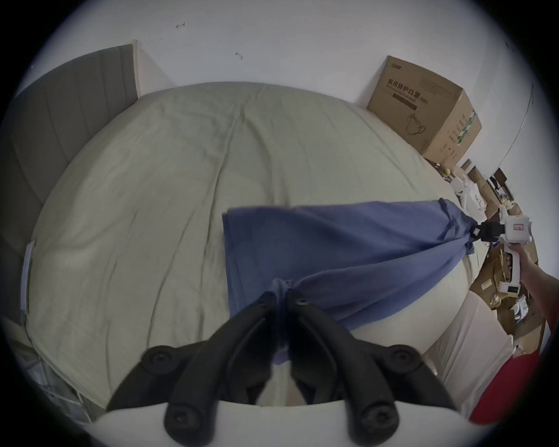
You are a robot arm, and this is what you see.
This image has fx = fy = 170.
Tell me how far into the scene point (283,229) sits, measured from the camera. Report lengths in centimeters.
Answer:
Approximately 18.0 centimeters
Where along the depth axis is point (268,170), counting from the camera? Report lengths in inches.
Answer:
Approximately 9.7 inches
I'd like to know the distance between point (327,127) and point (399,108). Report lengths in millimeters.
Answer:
Approximately 765 millimeters
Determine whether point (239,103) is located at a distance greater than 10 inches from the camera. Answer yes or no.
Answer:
Yes
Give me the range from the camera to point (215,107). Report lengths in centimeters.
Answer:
Approximately 38.2 centimeters
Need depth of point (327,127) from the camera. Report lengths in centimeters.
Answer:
Approximately 41.2 centimeters
